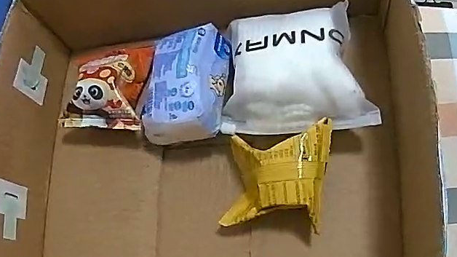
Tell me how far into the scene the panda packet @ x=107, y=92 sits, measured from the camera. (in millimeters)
The panda packet @ x=107, y=92 lies at roughly 356 mm from the camera.
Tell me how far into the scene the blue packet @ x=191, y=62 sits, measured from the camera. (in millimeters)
The blue packet @ x=191, y=62 lies at roughly 340 mm from the camera.
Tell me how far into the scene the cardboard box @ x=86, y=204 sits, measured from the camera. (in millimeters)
The cardboard box @ x=86, y=204 lies at roughly 385 mm from the camera.
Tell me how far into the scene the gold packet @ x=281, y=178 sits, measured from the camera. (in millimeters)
The gold packet @ x=281, y=178 lies at roughly 310 mm from the camera.
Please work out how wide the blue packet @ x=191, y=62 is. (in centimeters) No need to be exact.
The estimated width of the blue packet @ x=191, y=62 is 6 cm.
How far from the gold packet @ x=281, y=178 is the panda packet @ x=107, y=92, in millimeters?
A string stretched from the panda packet @ x=107, y=92 to the gold packet @ x=281, y=178 would measure 167 mm.
